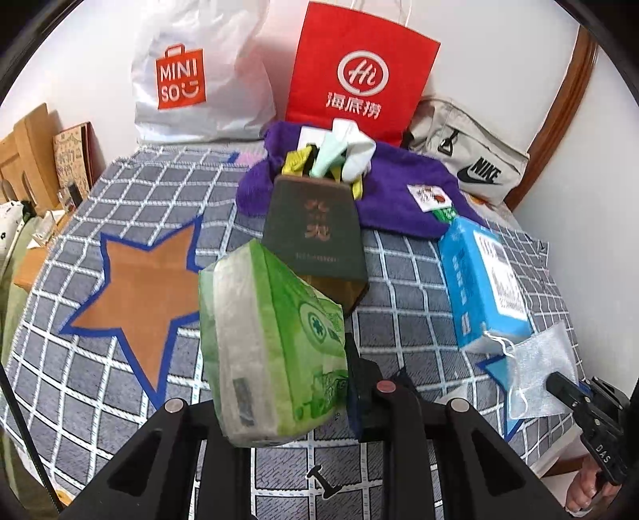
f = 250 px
How far off is the bed @ 120,359 from the dark box @ 315,232?
1: 6.5 cm
2: 19.3 cm
3: 9.3 cm
4: 13.4 cm
2
depth of the beige bag @ 466,155
1: 39.1 cm
2: 24.0 cm
3: 63.7 cm
4: 103.7 cm
1
Find the depth of the dark box @ 315,232.
1: 10.6 cm
2: 53.3 cm
3: 31.1 cm
4: 18.2 cm
4
Work out which of the bed @ 120,359 and the blue tissue pack @ 483,284 is closer to the camera.
1: the blue tissue pack
2: the bed
2
Would the green tissue pack @ 271,343 be farther from the viewpoint than the red bag @ 359,73?
1: No
2: Yes
1
Q: distance between the red bag @ 359,73 and the green tissue pack @ 271,343?
1: 25.4 cm
2: 74.5 cm
3: 43.6 cm
3
what is distance of the spot at 280,81 to the camera
1: 34.7 cm
2: 74.0 cm
3: 16.3 cm
1
